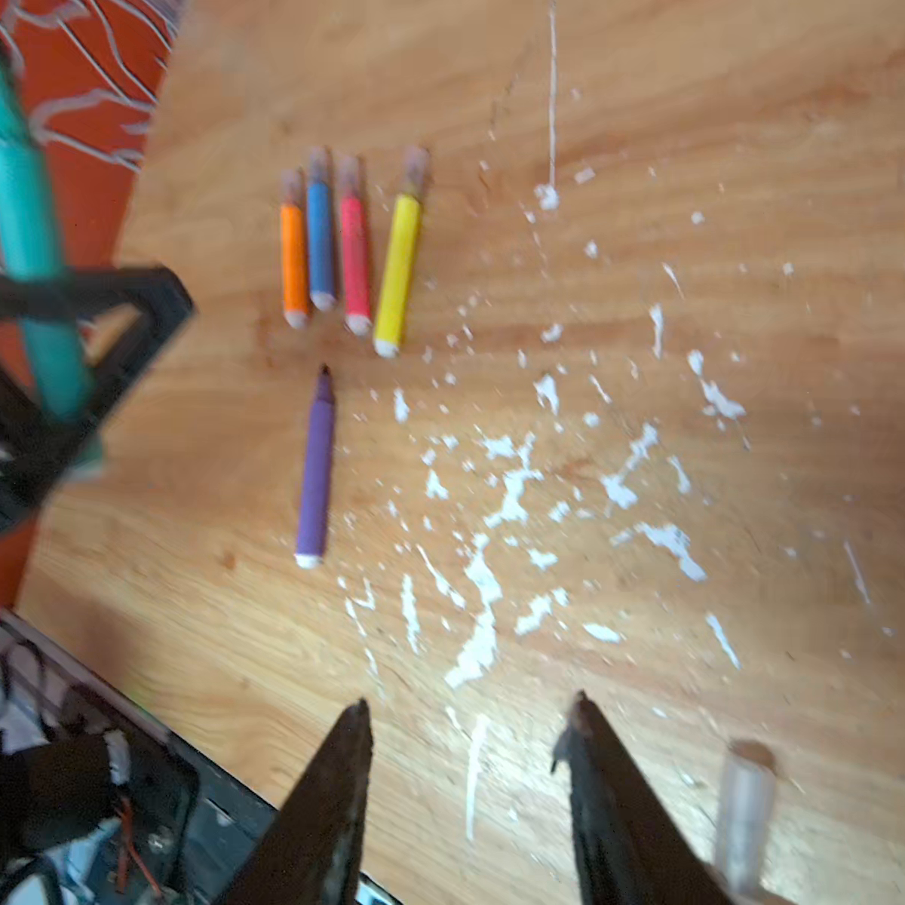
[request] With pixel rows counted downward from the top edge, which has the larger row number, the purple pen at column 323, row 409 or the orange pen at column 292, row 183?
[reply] The purple pen
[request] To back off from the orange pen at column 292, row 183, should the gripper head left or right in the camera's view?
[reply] Right
